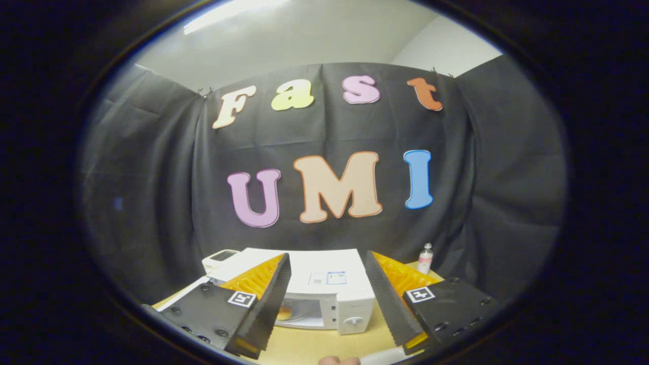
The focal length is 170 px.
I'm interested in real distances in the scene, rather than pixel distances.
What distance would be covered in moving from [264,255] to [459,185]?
101.4 cm

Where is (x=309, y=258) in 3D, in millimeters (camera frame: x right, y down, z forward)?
(-50, 259, 462)

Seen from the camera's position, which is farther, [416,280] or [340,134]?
[340,134]

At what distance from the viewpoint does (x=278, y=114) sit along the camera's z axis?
27.63 inches

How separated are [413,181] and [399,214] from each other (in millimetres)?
187

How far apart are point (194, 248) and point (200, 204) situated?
297mm

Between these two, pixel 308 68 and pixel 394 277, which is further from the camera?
pixel 308 68

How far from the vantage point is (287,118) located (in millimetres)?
698

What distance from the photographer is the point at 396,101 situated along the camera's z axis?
2.185 ft

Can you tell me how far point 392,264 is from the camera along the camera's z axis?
0.11 m

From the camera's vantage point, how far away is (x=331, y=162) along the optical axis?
0.69 metres

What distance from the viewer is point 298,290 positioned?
284 mm

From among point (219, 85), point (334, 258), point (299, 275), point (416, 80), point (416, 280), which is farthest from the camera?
point (219, 85)

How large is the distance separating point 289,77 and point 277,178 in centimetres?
65.8

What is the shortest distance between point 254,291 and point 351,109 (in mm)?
794

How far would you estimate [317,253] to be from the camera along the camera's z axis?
20.04 inches

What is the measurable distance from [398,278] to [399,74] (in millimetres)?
1070

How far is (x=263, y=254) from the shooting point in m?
0.49

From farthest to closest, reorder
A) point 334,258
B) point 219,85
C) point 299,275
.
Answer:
point 219,85 → point 334,258 → point 299,275

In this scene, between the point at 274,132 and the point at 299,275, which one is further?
the point at 274,132

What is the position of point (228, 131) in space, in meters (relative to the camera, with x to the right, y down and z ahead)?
(-0.515, -0.334, 0.713)

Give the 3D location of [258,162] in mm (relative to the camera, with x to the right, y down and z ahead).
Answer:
(-306, -124, 699)

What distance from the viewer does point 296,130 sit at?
69.4cm
